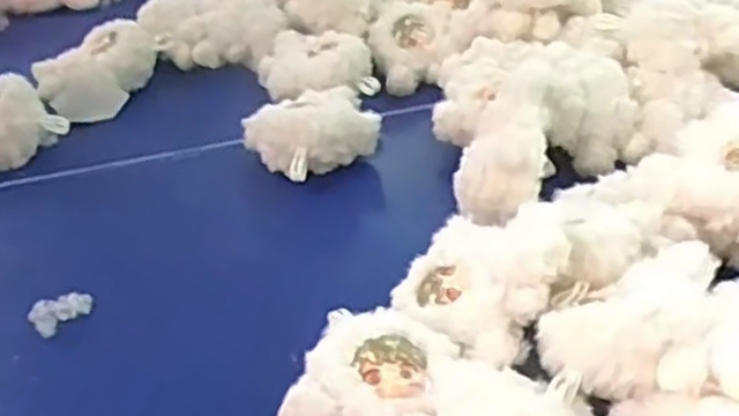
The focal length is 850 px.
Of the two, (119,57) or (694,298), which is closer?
(694,298)

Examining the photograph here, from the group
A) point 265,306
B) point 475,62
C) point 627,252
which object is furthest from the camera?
point 475,62

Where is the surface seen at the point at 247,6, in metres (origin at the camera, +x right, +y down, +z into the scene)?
(-0.138, -0.227, 0.965)

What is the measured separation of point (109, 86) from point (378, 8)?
0.31m

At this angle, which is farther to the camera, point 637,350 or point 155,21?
point 155,21

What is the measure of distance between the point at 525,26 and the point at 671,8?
138 mm

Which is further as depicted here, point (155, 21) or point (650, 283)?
point (155, 21)

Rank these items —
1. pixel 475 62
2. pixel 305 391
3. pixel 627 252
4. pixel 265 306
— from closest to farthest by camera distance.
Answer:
pixel 305 391
pixel 627 252
pixel 265 306
pixel 475 62

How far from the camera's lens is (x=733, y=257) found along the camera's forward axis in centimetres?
65.2

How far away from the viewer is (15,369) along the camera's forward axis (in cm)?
60.7

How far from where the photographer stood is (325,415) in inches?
19.72

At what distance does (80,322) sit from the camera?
660 mm

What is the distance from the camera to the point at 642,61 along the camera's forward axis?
2.674 ft

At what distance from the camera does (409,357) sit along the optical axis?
52.6 cm

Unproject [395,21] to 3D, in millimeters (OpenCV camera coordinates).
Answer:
(28, -203, 941)

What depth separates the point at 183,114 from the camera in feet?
3.23

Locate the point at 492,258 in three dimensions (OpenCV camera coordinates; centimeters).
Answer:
(8.3, 3.4, 58.5)

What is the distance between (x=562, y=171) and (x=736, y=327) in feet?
0.97

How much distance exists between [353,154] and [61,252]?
0.926ft

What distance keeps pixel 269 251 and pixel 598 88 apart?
0.32m

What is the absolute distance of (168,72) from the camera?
981 millimetres

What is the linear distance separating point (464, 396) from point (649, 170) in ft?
0.91

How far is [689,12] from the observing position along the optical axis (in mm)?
811
